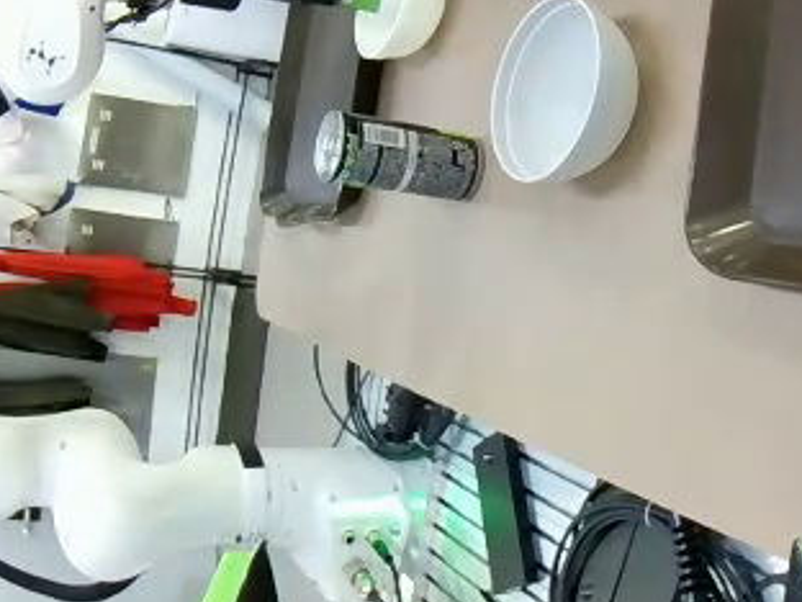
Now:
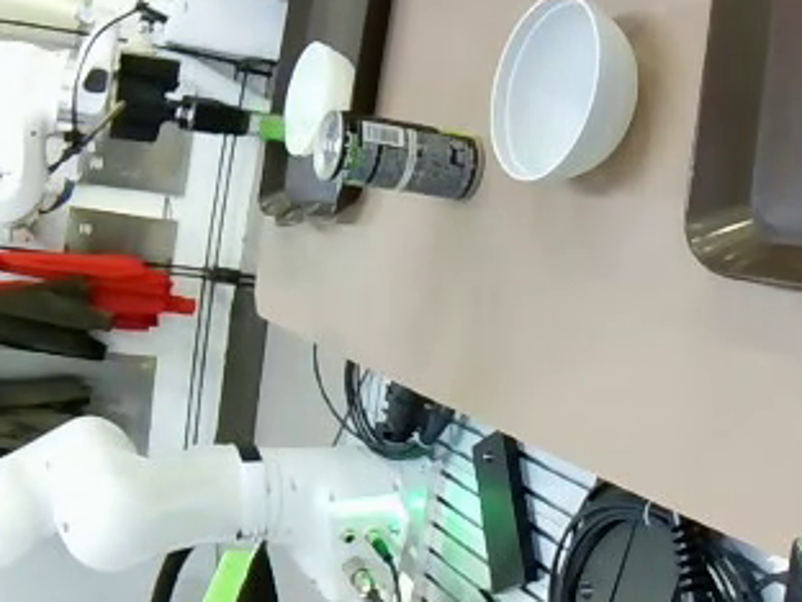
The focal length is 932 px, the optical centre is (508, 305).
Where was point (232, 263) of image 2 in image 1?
[233, 265]
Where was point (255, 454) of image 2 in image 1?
[256, 456]
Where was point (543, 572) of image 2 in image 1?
[544, 573]
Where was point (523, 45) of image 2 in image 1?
[523, 46]
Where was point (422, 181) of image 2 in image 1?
[423, 182]
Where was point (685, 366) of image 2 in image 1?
[685, 367]
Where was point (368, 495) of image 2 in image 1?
[369, 496]
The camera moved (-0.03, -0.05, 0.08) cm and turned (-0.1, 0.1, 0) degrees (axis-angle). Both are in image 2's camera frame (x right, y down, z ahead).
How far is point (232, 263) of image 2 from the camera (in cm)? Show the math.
Same point in image 1: (233, 265)
Lens distortion: too large to triangulate
Depth ~ 399.6 cm
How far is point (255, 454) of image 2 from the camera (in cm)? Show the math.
Same point in image 1: (256, 456)
Lens distortion: too large to triangulate
Depth ~ 101.9 cm
